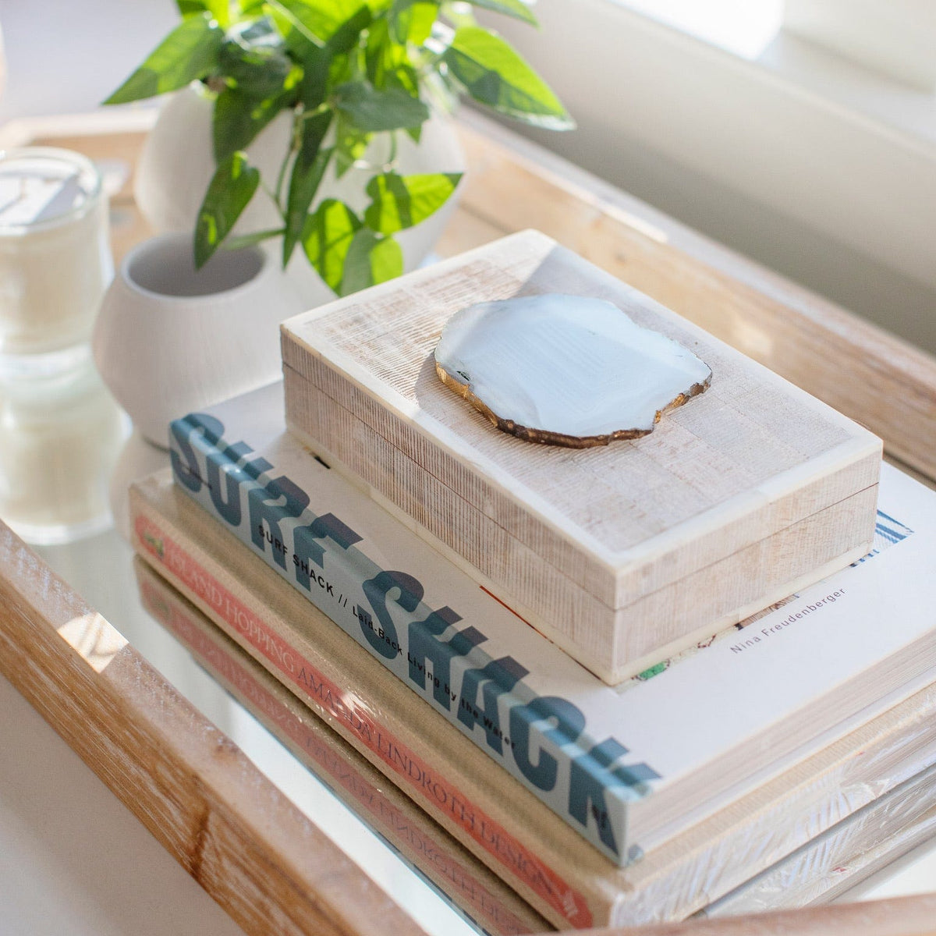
Operator: Give the true size of the agate stone slice along its longest axis. Answer in a sentence.
Robot: The length of the agate stone slice is about 9.2 cm.
Operator: Give the true size of the bone box lid along its longest axis. Answer in a sentence.
Robot: The length of the bone box lid is about 19.6 cm.
Operator: Give the true size of the white ceramic planter near (193, 172) along its longest axis. Answer in a sentence.
Robot: The length of the white ceramic planter near (193, 172) is about 14.2 cm.
Operator: What's the z-distance of the green leaf near (305, 178) from the camera? Answer in a sentence.
Robot: The green leaf near (305, 178) is at a depth of 77.1 cm.
Operator: Seen from the camera, which is farther off, the white ceramic planter near (193, 172) or the agate stone slice? Answer in a sentence.
Robot: Seen from the camera, of the white ceramic planter near (193, 172) and the agate stone slice the further one is the white ceramic planter.
Operator: I'm about to grab the book spine near (413, 635). How wide is it? Answer in a sentence.
Robot: A gripper closing on the book spine near (413, 635) needs an opening of about 2.5 cm.
Operator: From the agate stone slice near (565, 370), how far is the book spine near (413, 635)? Answer in a sentence.
Robot: Going straight from the agate stone slice near (565, 370) to the book spine near (413, 635) covers 10.3 cm.
